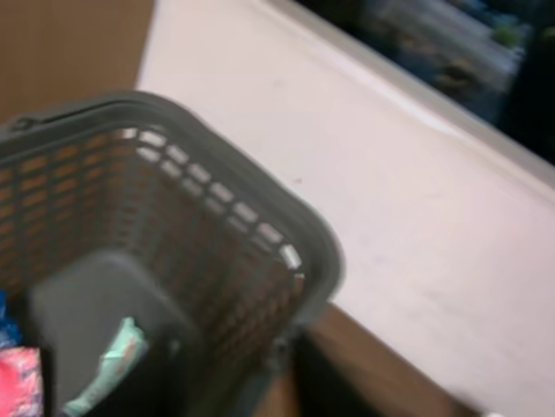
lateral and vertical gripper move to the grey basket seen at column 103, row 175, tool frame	left: 6.1 inches and down: 3.6 inches
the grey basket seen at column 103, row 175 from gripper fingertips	15.7 inches
